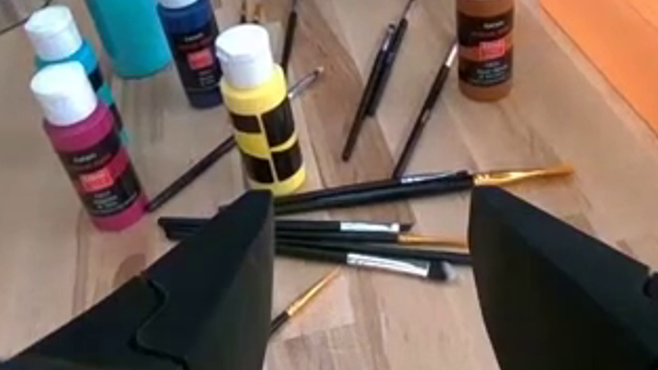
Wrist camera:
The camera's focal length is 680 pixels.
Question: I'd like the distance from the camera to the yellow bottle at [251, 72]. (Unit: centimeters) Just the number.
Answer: 33.9

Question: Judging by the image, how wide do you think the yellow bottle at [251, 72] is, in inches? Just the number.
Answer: 1.2

